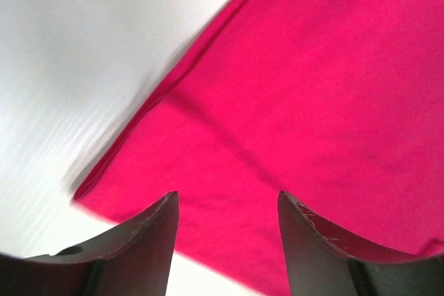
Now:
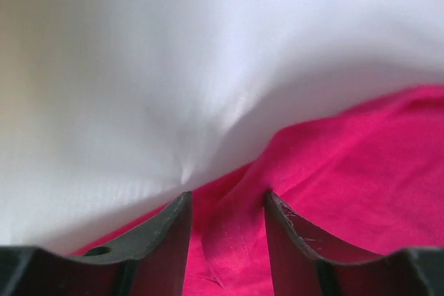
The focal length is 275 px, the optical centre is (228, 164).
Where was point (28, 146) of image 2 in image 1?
out of view
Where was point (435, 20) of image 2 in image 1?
out of view
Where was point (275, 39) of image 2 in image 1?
out of view
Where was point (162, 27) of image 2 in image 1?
out of view
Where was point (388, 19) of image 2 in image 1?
out of view
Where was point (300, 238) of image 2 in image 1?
on the gripper
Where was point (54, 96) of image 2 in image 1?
out of view
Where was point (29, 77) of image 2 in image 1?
out of view
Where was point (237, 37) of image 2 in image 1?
out of view
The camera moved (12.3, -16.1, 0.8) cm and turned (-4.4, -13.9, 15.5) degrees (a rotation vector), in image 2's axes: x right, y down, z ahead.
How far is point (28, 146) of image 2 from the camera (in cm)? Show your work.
Same point in image 1: out of view, so can't triangulate
Depth by eye ≈ 13.1 cm
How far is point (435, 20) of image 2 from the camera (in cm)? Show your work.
Same point in image 1: out of view, so can't triangulate
Depth by eye ≈ 15.3 cm
